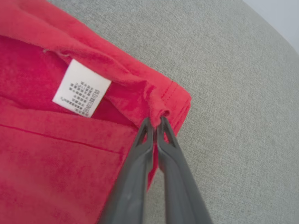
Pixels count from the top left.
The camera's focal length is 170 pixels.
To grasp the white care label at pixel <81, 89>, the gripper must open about 28 millimetres.
